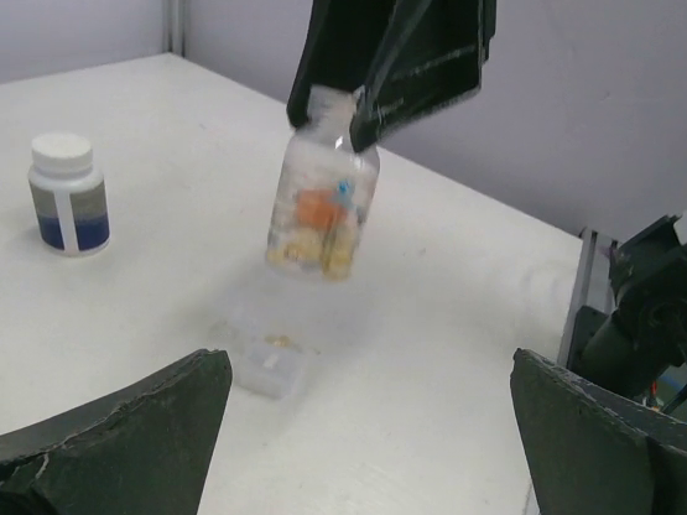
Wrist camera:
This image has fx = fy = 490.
Please work out how wide the bottle at (326,185) is. [inches] Leave out the unit. 1.9
Whats the length of the vial at (64,178)
[inches] Leave out the unit. 3.7
Order the bottle at (326,185) and the vial at (64,178) by distance to the camera: which is closest? bottle
What is the length of the bottle at (326,185) at its widest or tallest, whichever is longer in inches? Leave out the unit. 3.8
